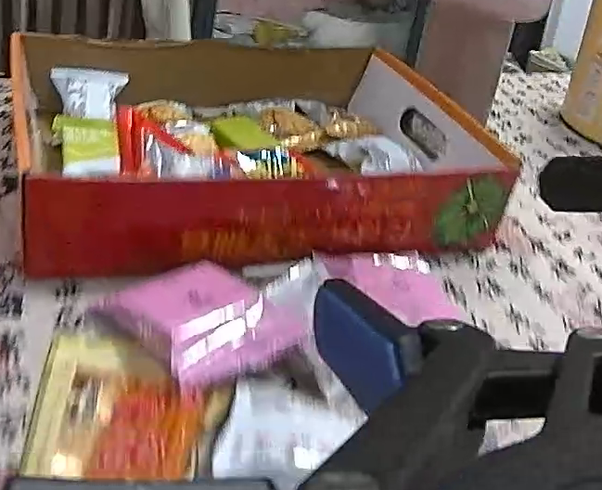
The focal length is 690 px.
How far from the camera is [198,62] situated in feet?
1.821

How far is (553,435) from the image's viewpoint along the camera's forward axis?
7.5cm

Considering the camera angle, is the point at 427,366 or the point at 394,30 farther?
the point at 394,30

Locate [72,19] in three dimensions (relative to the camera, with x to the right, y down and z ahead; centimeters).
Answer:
(-43.9, -43.8, 124.7)

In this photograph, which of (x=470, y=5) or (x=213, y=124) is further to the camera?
(x=470, y=5)

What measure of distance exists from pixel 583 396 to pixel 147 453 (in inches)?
8.40

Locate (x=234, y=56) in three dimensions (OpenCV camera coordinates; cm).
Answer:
(-5.4, -15.7, 56.4)

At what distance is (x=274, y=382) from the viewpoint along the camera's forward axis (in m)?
0.335

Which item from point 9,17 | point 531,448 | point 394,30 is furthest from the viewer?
point 394,30

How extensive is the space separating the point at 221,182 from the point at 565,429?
30.2 centimetres

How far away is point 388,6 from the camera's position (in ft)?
11.903

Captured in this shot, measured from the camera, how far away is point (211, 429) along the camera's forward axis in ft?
0.957

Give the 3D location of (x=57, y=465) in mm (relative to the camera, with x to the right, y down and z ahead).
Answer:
(-96, 95, 267)

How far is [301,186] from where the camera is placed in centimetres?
38.7

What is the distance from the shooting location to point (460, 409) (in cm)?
8.7

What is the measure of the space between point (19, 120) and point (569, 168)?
293mm

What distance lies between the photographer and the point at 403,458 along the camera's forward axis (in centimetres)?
7.4

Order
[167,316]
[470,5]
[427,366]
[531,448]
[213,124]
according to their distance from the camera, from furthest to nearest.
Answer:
1. [470,5]
2. [213,124]
3. [167,316]
4. [427,366]
5. [531,448]

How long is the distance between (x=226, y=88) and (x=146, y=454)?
378 mm

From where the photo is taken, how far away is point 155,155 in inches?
15.89

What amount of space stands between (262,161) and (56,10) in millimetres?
975

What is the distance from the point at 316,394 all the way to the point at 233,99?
32.3cm

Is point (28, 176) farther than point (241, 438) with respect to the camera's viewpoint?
Yes
